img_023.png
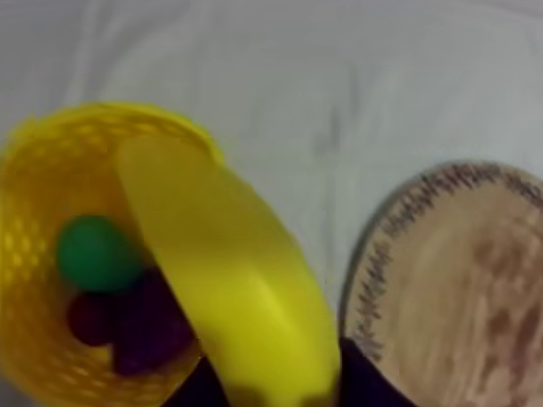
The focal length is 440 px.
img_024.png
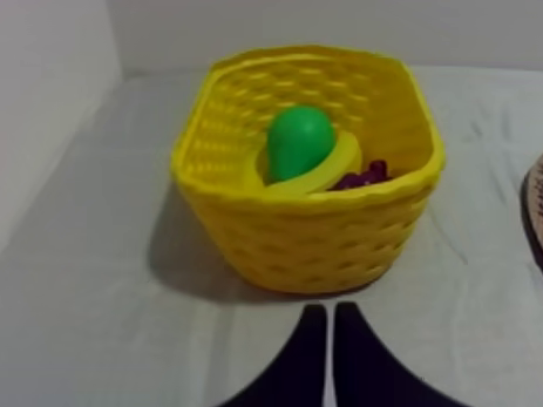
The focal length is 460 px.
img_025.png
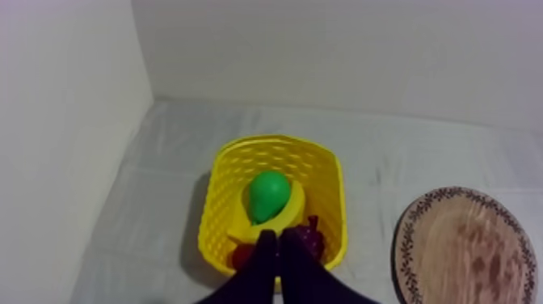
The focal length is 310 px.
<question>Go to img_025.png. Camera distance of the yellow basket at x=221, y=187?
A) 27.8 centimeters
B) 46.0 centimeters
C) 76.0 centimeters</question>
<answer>B</answer>
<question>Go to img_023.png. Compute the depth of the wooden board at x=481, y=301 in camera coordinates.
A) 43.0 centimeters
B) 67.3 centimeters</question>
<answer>A</answer>
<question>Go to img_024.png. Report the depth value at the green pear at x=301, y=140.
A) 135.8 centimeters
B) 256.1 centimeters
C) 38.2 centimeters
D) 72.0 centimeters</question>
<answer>C</answer>
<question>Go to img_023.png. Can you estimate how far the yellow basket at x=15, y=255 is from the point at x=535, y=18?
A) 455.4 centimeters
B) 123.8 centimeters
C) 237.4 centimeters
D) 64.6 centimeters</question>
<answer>D</answer>
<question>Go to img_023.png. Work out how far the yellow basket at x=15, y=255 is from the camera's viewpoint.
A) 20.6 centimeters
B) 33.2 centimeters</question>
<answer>B</answer>
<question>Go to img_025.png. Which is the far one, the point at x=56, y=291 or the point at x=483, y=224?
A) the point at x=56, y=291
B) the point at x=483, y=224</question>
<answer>B</answer>
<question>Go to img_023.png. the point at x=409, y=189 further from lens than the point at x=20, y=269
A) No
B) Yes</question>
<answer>B</answer>
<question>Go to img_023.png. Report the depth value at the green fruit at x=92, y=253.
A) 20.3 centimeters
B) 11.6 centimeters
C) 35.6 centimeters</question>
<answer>C</answer>
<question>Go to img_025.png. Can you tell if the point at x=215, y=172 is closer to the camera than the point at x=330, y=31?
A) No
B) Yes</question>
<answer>B</answer>
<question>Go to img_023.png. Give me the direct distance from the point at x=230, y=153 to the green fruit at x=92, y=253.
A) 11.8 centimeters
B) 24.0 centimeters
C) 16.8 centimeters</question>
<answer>C</answer>
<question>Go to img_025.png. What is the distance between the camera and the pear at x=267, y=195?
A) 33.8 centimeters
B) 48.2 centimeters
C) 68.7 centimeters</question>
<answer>B</answer>
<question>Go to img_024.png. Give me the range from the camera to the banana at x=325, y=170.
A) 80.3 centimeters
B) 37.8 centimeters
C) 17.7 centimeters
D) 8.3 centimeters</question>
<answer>B</answer>
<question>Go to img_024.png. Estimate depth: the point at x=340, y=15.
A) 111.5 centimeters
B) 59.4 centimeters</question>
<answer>B</answer>
